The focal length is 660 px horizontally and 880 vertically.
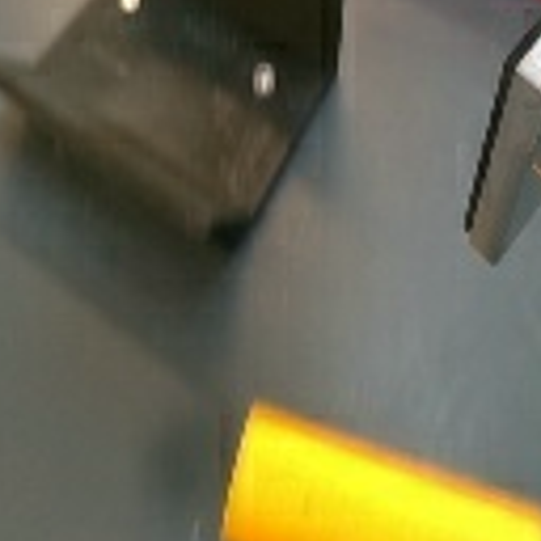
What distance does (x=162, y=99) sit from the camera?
29.3 cm

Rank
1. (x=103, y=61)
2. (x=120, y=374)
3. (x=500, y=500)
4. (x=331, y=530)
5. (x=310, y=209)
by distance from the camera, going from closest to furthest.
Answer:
(x=331, y=530)
(x=500, y=500)
(x=120, y=374)
(x=310, y=209)
(x=103, y=61)

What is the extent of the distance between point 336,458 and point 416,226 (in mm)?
93

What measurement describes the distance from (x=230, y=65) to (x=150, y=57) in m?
0.037

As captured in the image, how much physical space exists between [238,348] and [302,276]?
0.034 meters

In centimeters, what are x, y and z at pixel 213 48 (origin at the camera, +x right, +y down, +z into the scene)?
(-2.6, -7.8, 30.4)

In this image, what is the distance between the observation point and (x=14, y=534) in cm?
23.3

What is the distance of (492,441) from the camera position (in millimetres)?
240

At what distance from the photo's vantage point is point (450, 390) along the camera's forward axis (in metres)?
0.248

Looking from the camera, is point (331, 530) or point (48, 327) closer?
point (331, 530)

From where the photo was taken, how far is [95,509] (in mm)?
235

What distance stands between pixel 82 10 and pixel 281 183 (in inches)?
4.72

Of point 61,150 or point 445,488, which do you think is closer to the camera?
point 445,488

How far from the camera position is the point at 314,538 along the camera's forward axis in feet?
0.687

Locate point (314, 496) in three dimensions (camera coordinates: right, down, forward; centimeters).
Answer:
(1.4, 5.2, 21.1)

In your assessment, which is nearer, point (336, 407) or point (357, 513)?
point (357, 513)

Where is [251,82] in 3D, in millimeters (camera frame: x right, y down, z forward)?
(-8, -64, 296)

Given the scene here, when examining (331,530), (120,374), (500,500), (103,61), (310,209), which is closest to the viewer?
(331,530)

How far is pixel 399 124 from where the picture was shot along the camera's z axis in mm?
295

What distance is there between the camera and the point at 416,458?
239 millimetres

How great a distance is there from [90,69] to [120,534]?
0.154m

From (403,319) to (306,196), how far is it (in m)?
0.057

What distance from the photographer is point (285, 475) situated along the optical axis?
0.213 m
